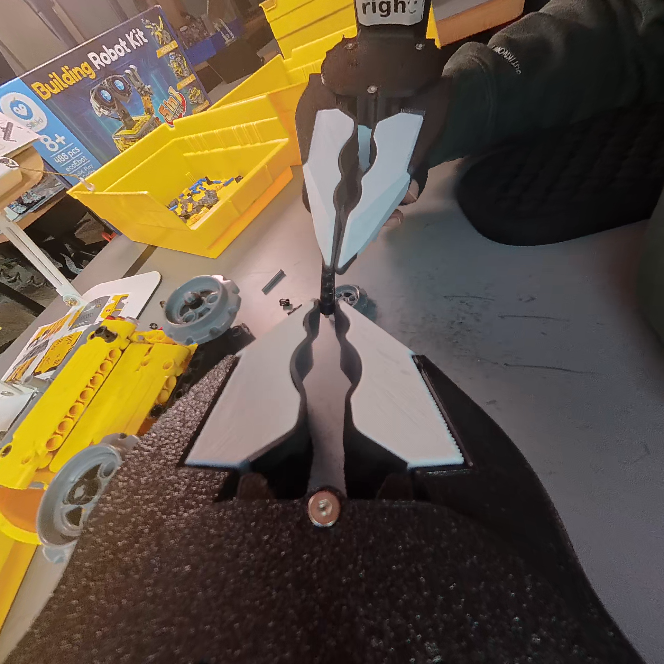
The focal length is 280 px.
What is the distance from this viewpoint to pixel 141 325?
0.34m

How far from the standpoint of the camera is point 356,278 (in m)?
0.26

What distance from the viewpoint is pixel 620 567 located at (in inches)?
4.42

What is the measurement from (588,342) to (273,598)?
0.20m

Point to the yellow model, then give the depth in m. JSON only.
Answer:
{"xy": [89, 388], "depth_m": 0.146}

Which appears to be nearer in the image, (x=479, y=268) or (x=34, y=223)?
(x=479, y=268)

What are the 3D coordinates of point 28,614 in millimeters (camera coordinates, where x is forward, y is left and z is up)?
(181, 197, -183)

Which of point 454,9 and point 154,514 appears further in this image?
point 454,9

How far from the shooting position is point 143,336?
0.17 metres

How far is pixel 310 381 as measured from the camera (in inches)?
8.35

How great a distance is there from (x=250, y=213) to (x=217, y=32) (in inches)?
116.05

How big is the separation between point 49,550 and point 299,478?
108 millimetres

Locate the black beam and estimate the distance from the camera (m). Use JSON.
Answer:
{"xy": [327, 287], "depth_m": 0.142}

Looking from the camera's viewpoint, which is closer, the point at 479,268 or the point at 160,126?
the point at 479,268

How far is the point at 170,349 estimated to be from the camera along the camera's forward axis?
155 mm

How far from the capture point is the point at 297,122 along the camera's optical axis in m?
0.17

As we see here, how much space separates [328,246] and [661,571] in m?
0.19

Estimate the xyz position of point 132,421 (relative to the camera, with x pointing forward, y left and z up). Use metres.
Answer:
(0.136, 0.097, -0.044)

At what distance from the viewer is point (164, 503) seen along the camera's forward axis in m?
0.06
